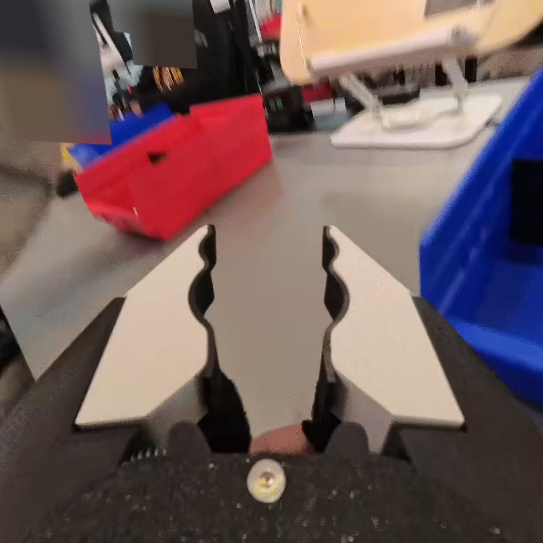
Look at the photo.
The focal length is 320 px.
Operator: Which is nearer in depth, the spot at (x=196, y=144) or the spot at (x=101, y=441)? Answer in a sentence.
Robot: Looking at the spot at (x=196, y=144) and the spot at (x=101, y=441), the camera sits closer to the spot at (x=101, y=441).
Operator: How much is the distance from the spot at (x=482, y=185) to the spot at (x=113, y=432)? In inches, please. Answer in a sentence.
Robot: From the spot at (x=482, y=185) to the spot at (x=113, y=432) it is 9.1 in.
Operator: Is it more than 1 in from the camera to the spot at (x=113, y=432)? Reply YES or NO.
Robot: YES.
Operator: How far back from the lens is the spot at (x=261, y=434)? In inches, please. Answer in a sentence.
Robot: Along the camera's viewing axis, the spot at (x=261, y=434) is 8.5 in out.
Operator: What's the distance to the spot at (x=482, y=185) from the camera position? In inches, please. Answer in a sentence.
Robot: Measured from the camera, the spot at (x=482, y=185) is 7.9 in away.
